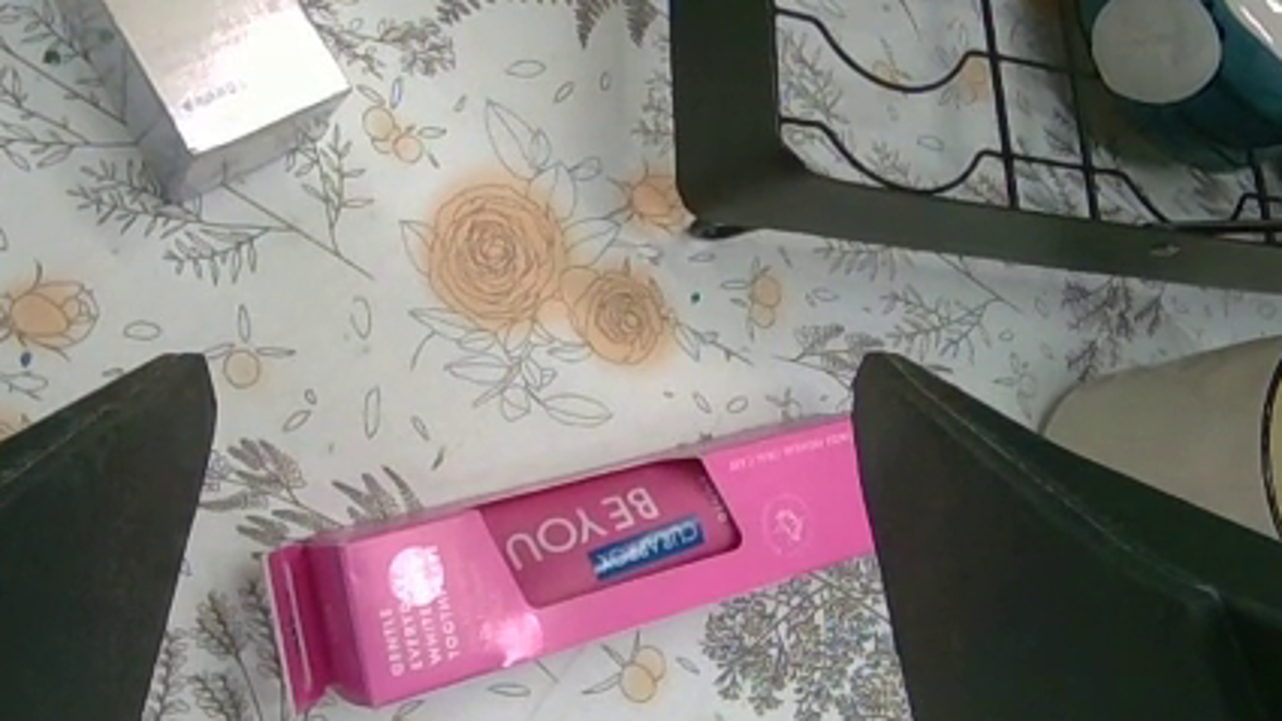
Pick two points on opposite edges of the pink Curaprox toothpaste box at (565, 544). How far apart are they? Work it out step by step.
Physical span ≈ 3.8 cm
Edges: (552, 486), (589, 642)
Span in pixels = √((589 − 552)² + (642 − 486)²) = 160 px
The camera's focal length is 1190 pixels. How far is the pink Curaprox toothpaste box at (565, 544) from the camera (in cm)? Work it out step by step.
Depth = focal length × physical span ÷ span in pixels = 1190 × 3.8 ÷ 160 = 28.3 cm
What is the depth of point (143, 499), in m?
0.125
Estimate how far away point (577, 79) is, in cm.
35.6
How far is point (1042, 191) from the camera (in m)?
0.401
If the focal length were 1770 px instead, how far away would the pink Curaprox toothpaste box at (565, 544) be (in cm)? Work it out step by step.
Depth = focal length × physical span ÷ span in pixels = 1770 × 3.8 ÷ 160 = 42.0 cm
